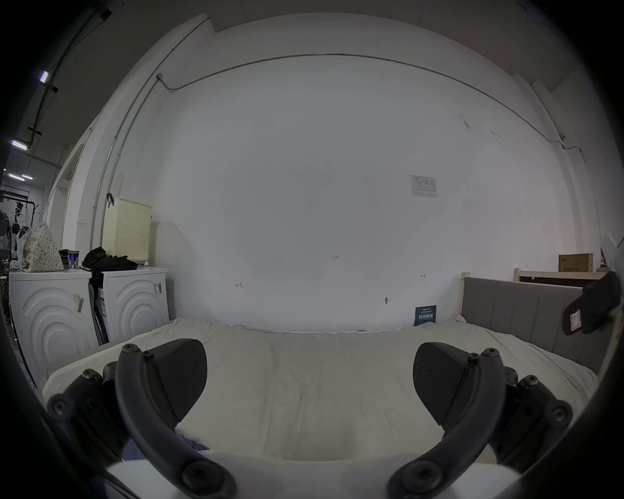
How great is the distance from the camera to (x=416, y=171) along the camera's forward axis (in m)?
1.147

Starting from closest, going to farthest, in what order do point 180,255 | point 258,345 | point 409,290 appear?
point 258,345 < point 409,290 < point 180,255

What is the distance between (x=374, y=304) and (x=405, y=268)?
309mm

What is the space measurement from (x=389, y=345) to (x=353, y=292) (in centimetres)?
41.3

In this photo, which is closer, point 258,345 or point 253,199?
point 258,345

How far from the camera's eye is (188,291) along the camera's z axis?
1.205 m

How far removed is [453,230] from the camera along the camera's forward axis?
1.111 meters

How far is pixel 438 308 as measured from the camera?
1.087 meters

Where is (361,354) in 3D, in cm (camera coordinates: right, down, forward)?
(22.7, 47.7, 74.7)

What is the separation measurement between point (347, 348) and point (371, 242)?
0.657 metres

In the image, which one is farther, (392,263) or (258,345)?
(392,263)

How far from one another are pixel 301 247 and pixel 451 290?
3.710 ft

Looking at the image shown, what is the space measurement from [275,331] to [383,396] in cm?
85.3

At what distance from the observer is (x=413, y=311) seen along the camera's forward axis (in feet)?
3.610

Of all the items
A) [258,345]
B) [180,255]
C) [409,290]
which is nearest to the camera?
[258,345]

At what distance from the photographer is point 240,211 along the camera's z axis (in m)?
1.203

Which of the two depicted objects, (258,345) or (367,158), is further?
(367,158)

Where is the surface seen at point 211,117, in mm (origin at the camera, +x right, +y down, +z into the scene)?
(-936, -1235, 1263)

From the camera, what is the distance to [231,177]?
4.000 ft

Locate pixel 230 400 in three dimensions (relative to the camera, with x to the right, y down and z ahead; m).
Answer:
(-0.247, 0.450, 0.401)

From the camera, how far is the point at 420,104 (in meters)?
1.164

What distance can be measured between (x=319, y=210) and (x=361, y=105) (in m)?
1.005

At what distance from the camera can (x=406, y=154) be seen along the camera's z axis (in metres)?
1.156
